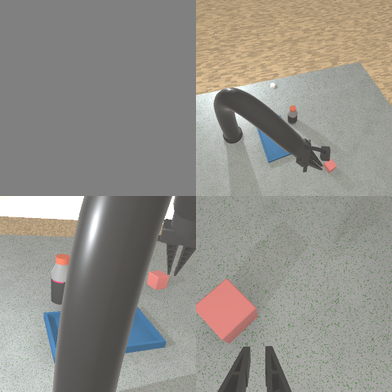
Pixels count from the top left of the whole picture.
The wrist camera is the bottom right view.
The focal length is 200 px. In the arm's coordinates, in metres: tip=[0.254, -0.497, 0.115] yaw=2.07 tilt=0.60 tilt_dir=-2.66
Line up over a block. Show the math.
Block: at (226, 311)
Going straight down, the gripper lands at: (260, 355)
Gap right in the picture ~ -0.027 m
Gap up in the picture ~ 0.035 m
Picture right, in the arm's axes = (cos(yaw), sin(yaw)) = (cos(2.07), sin(2.07)) = (-0.479, 0.878)
Picture up, in the arm's axes = (-sin(yaw), cos(yaw)) = (-0.878, -0.479)
Move = gap right * picture right + gap up * picture up = -0.027 * (-0.479, 0.878) + 0.035 * (-0.878, -0.479) = (-0.018, -0.040) m
Target = tip + move = (0.254, -0.497) + (-0.018, -0.040) = (0.236, -0.537) m
Distance to move = sqrt((-0.018)**2 + (-0.040)**2) = 0.044 m
Lined up to begin with (within 0.02 m)? 0.044 >= 0.02, so no
